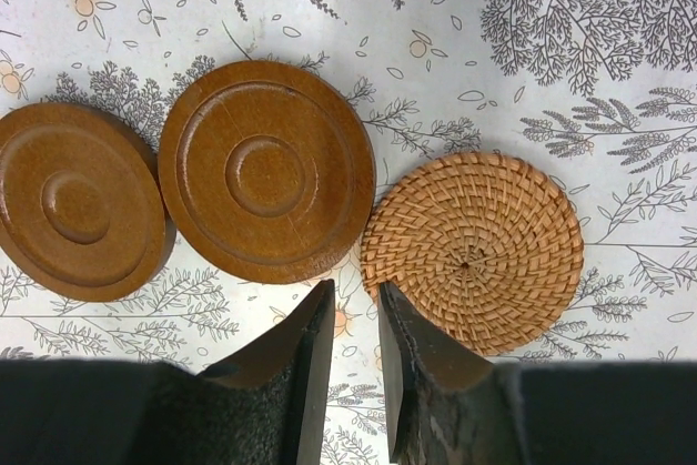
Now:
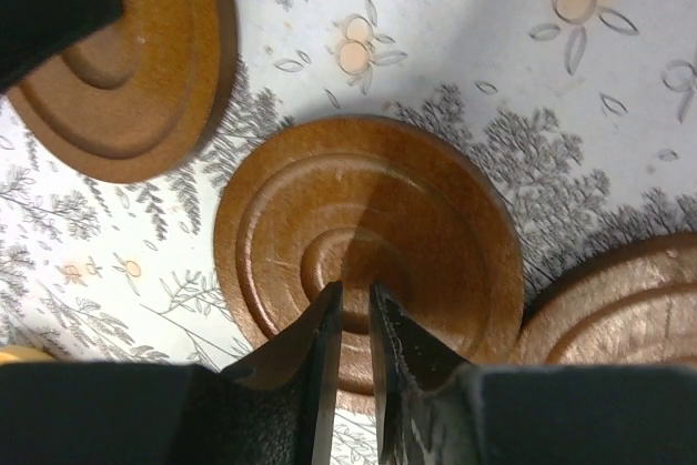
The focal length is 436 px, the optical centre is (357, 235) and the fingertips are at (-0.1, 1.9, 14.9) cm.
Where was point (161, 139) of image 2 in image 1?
out of view
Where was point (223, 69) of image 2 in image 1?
out of view
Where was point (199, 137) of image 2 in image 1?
out of view
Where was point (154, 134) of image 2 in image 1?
out of view
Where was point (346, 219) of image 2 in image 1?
[48, 171]
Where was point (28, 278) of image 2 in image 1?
out of view
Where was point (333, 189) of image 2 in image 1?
[32, 156]
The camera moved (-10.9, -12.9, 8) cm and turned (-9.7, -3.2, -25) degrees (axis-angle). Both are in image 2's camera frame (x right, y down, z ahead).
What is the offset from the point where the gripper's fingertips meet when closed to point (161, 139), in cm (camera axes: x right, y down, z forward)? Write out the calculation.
Match in image 1: out of view, so can't triangulate
Depth by eye ≈ 15.5 cm
Right of the camera = (x - centre x) · depth / focal length = (161 - 357) · 15.5 / 436 = -7.0 cm
Down from the camera = (y - centre y) · depth / focal length = (139 - 235) · 15.5 / 436 = -3.4 cm
From the fingertips = (right, down, depth) - fingertips = (-7.0, -3.4, 15.5) - (-0.1, 1.9, 14.9) = (-6.9, -5.3, 0.6) cm
Is that point where the fingertips would close? no
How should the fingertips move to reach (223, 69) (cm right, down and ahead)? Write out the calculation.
Match in image 1: out of view, so can't triangulate
Depth by eye ≈ 13.8 cm
Right of the camera = (x - centre x) · depth / focal length = (223 - 357) · 13.8 / 436 = -4.2 cm
Down from the camera = (y - centre y) · depth / focal length = (69 - 235) · 13.8 / 436 = -5.3 cm
From the fingertips = (right, down, depth) - fingertips = (-4.2, -5.3, 13.8) - (-0.1, 1.9, 14.9) = (-4.1, -7.2, -1.1) cm
Is that point where the fingertips would close? no
